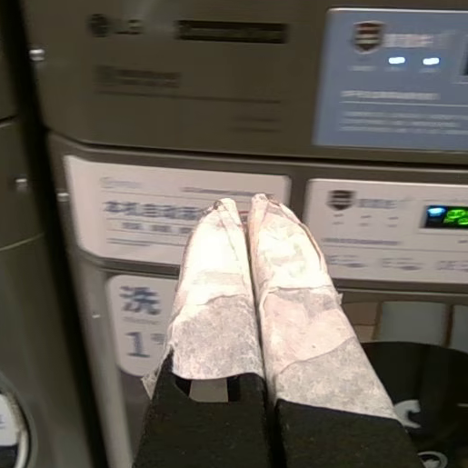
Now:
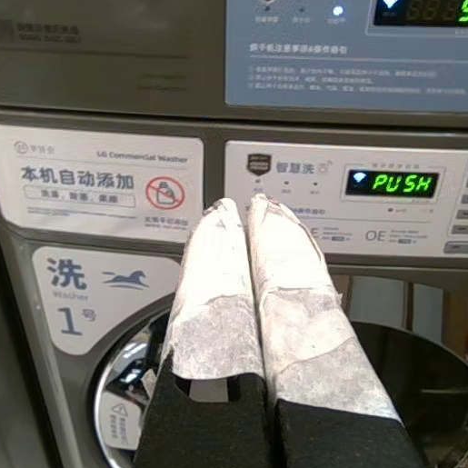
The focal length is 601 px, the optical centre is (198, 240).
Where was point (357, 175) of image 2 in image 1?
[434, 210]
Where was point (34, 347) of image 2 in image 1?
[96, 369]
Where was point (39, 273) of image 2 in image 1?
[112, 299]
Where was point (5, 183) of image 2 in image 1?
[88, 215]
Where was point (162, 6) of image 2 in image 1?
[261, 56]
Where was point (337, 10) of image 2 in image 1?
[430, 60]
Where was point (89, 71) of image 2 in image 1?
[183, 114]
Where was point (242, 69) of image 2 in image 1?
[333, 113]
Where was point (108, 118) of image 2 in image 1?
[197, 157]
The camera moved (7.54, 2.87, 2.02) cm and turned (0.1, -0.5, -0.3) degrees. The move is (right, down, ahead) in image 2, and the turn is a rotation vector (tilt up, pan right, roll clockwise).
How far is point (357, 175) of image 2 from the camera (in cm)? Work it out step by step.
In image 1: (434, 210)
Lens distortion: small
With the camera's turn undone = (434, 210) rotated by (-0.1, 0.5, 0.3) degrees = (440, 212)
Parallax in x = 440 - 357 = 83 px
Pixels from centre = 440 - 198 = 242 px
Depth = (focal length * move right - pixels from centre * move ahead) / parallax = (601 * 7.54 - 242 * 2.02) / 83 = (4531.54 - 488.84) / 83 = 4042.7 / 83 = 48.7 cm
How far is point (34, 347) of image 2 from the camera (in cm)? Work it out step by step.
In image 1: (96, 369)
Lens distortion: small
With the camera's turn undone = (96, 369) rotated by (-0.1, 0.5, 0.3) degrees = (101, 369)
Parallax in x = 101 - 34 = 67 px
Pixels from centre = 101 - 198 = -97 px
Depth = (focal length * move right - pixels from centre * move ahead) / parallax = (601 * 7.54 - (-97) * 2.02) / 67 = (4531.54 - (-195.94)) / 67 = 4727.48 / 67 = 70.6 cm
